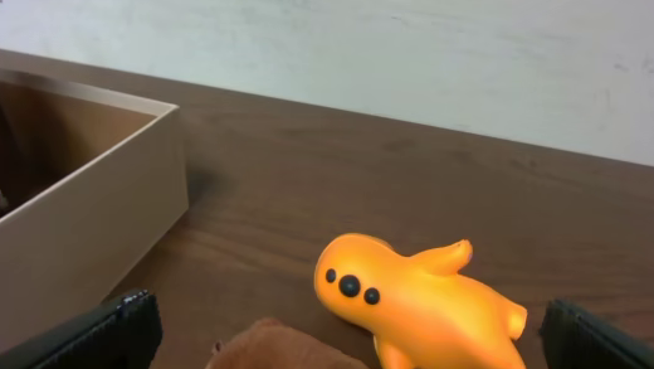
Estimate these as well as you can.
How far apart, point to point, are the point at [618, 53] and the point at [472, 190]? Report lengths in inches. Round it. 11 inches or so.
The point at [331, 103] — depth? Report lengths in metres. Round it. 0.62 metres or so.
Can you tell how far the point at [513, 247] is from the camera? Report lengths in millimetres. It's about 389 millimetres away.
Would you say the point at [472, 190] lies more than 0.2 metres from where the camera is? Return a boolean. True
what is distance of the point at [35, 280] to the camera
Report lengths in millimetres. Roughly 234 millimetres from the viewpoint.
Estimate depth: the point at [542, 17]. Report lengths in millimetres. Roughly 500 millimetres.
